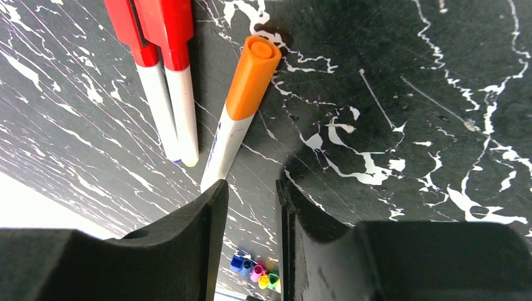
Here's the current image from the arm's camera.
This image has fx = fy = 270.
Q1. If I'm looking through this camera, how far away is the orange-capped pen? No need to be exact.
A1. approx. 0.08 metres

